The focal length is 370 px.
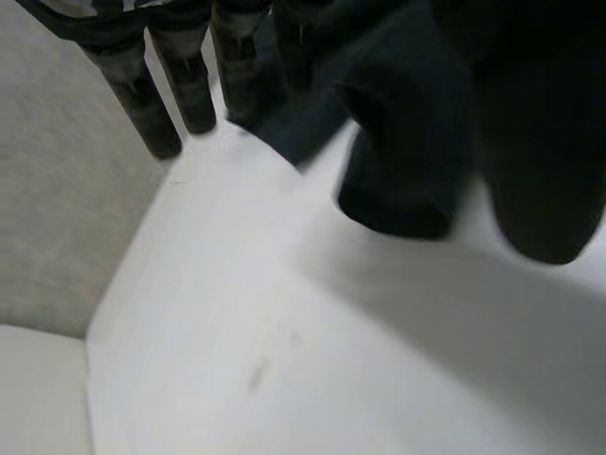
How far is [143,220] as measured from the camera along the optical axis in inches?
30.49

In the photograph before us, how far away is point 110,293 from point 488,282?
723 millimetres

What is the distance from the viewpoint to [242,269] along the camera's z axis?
388 mm

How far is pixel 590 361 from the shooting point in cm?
17.3

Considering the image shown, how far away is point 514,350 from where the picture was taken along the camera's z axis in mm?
191

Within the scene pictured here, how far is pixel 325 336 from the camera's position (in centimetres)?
27.7

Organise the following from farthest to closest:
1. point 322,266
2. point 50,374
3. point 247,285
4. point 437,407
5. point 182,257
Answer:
point 50,374, point 182,257, point 247,285, point 322,266, point 437,407

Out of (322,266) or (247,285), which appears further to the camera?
(247,285)

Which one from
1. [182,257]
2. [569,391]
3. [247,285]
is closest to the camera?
[569,391]

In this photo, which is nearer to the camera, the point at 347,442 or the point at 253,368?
the point at 347,442

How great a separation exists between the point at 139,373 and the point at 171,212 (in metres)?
0.262

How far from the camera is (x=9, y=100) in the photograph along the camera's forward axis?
0.621 metres

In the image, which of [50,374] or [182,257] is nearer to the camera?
[182,257]

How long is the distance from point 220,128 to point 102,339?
0.418m

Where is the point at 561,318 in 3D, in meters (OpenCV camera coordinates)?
(0.130, 0.044, 0.186)

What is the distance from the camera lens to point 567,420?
0.168 meters

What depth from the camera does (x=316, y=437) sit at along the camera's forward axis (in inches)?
9.72

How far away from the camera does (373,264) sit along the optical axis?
0.894ft

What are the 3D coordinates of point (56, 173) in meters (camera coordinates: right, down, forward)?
(-0.459, -0.105, 0.683)

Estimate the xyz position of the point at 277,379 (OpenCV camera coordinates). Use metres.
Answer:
(-0.021, 0.117, 0.292)

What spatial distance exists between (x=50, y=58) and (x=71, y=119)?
103 millimetres

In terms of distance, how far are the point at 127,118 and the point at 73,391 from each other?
1.626 ft

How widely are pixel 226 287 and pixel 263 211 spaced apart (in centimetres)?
9.0
